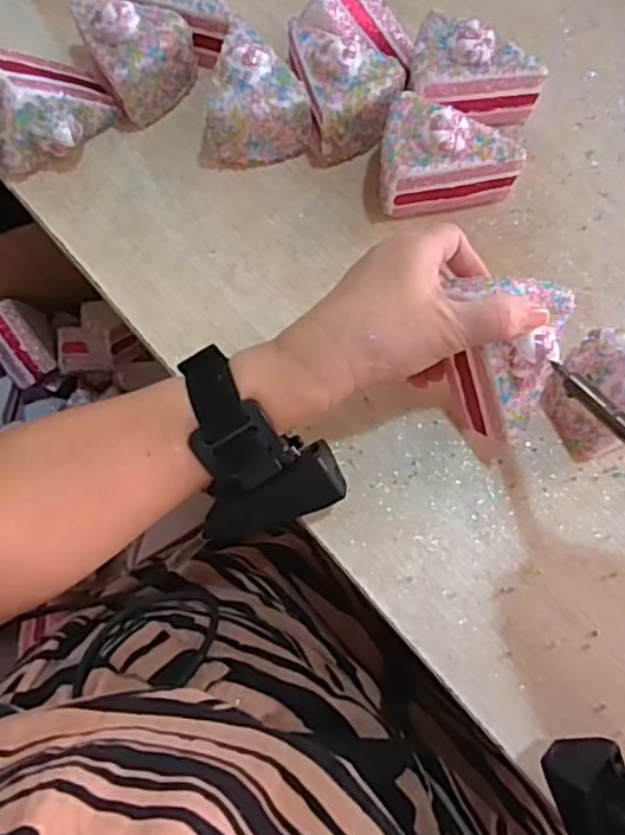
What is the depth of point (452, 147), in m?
0.40
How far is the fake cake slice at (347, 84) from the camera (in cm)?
45.1
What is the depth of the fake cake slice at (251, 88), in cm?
44.5
